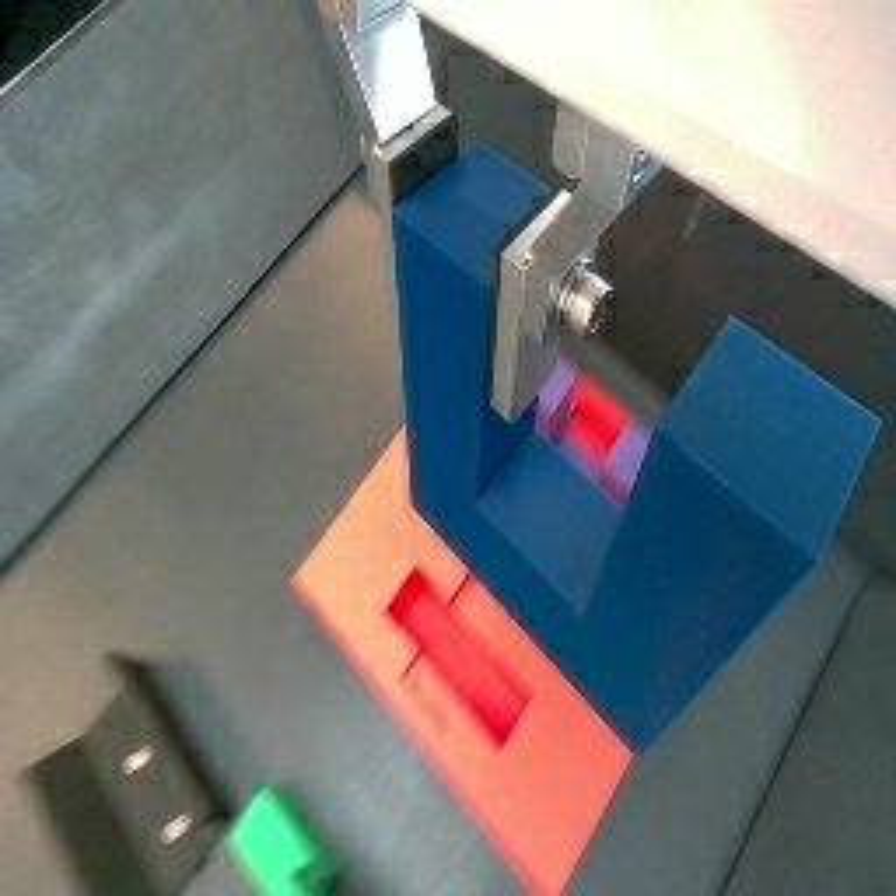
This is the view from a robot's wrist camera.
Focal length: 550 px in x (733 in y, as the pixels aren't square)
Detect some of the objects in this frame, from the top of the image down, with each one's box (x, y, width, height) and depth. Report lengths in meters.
- red rectangular base plate: [290, 434, 340, 462], 0.348 m
- black metal bracket: [24, 654, 207, 242], 0.398 m
- green plastic block: [228, 788, 112, 108], 0.348 m

